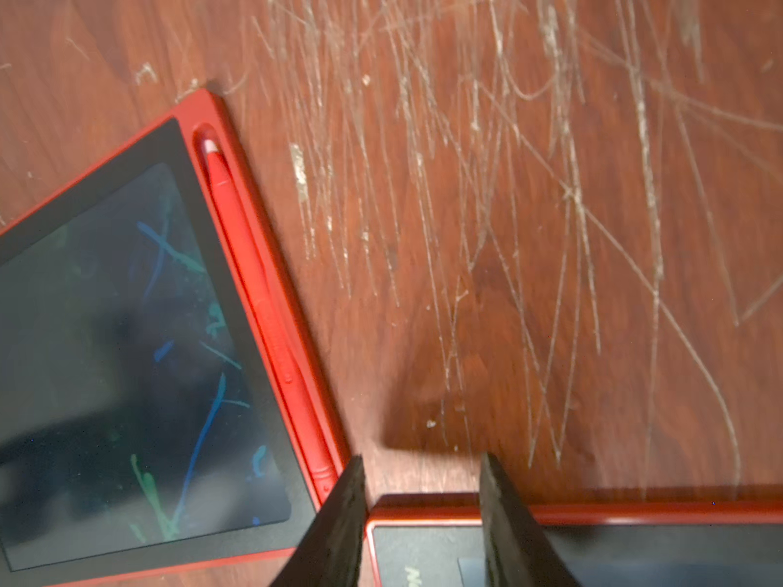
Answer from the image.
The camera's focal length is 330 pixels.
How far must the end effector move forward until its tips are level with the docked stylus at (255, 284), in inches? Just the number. 1.2
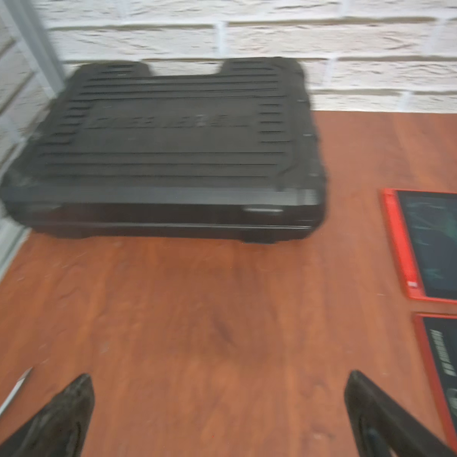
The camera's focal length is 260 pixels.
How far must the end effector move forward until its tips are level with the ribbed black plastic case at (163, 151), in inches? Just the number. 9.5
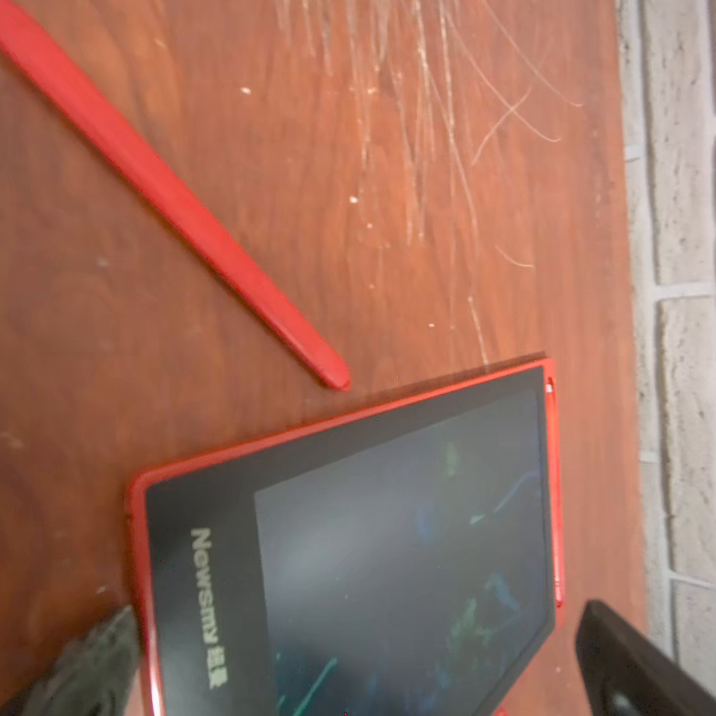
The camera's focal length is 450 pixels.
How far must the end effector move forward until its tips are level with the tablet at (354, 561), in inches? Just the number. 1.3
